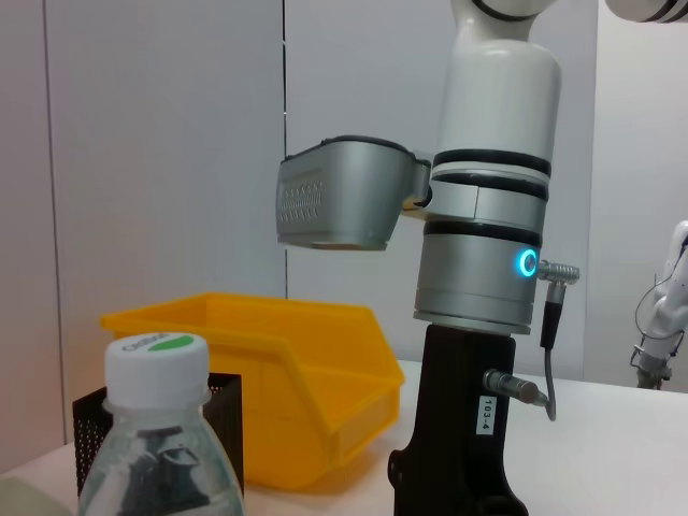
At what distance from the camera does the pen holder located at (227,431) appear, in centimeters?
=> 39.2
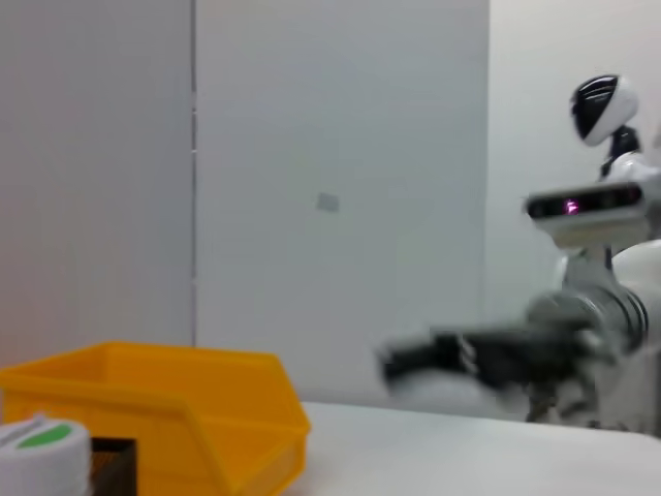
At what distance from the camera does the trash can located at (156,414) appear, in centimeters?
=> 44.1
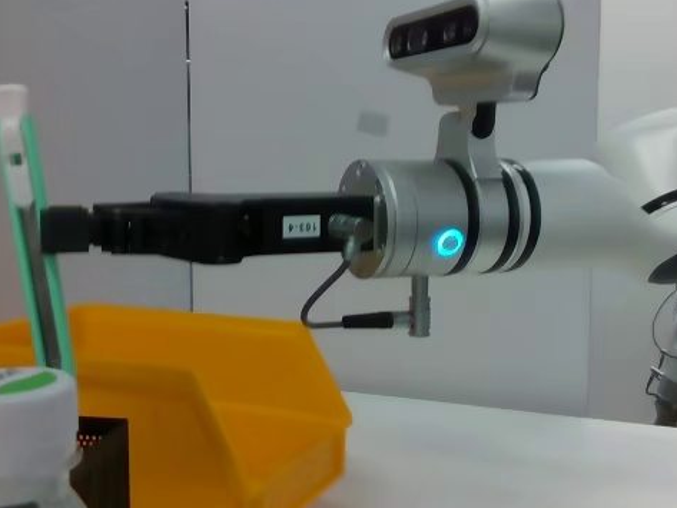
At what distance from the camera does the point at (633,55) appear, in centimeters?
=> 242.1
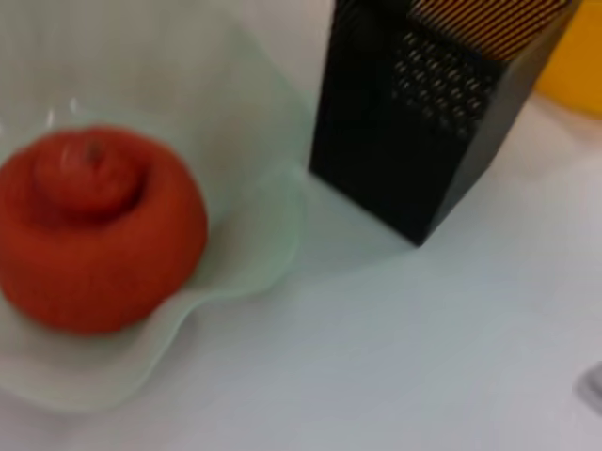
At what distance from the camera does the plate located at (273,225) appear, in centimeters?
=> 23.5
